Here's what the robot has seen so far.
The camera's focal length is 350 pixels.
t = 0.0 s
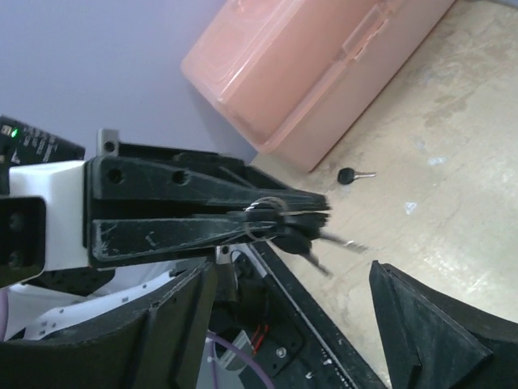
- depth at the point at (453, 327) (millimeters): 70
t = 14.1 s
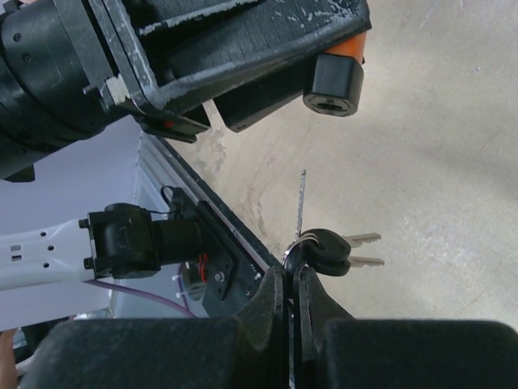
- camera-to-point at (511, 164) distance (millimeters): 200
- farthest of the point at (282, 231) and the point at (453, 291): point at (282, 231)
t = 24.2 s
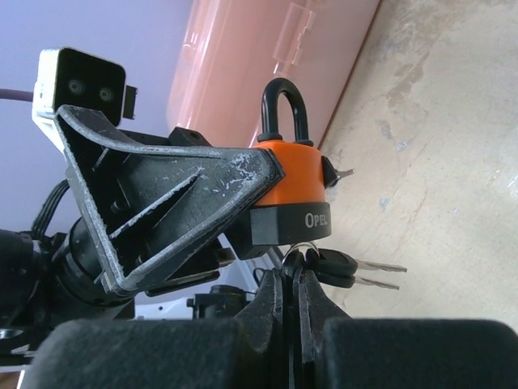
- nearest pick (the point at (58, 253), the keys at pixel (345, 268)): keys at pixel (345, 268)
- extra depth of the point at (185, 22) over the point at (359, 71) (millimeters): 117
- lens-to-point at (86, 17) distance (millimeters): 571
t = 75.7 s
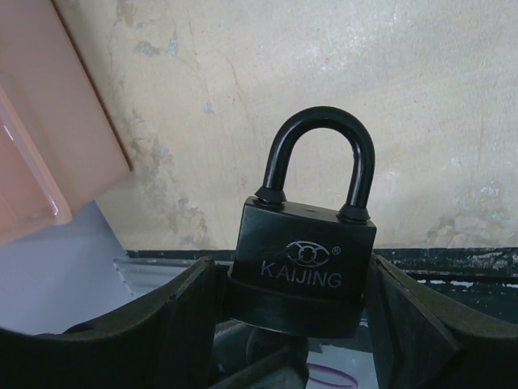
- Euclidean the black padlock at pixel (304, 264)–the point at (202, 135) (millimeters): 302
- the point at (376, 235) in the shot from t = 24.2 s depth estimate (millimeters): 409
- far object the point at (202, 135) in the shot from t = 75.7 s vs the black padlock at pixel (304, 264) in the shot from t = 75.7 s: point at (202, 135) in the shot from t = 75.7 s
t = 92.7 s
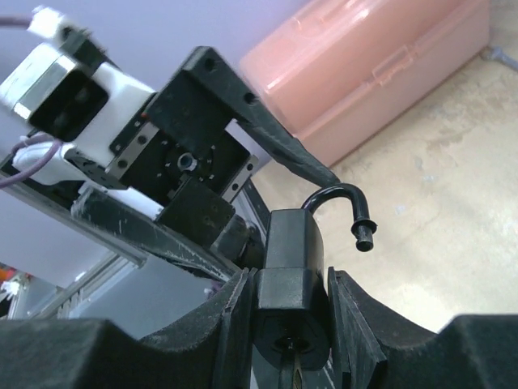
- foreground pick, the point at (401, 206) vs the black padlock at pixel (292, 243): black padlock at pixel (292, 243)
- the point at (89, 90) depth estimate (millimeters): 213
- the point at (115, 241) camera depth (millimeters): 828
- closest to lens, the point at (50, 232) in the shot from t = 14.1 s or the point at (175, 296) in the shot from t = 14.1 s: point at (50, 232) in the shot from t = 14.1 s
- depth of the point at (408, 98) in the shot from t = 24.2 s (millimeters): 395
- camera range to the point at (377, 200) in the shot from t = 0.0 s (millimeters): 475
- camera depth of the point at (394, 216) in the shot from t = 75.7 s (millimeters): 314
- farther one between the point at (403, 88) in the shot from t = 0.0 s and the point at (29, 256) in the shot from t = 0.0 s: point at (403, 88) in the shot from t = 0.0 s
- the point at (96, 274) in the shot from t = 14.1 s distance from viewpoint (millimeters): 420
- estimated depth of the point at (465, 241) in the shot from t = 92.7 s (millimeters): 441
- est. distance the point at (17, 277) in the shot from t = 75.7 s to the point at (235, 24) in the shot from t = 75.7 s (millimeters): 515
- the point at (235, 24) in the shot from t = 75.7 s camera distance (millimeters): 320
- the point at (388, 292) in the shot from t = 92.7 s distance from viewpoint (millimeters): 466
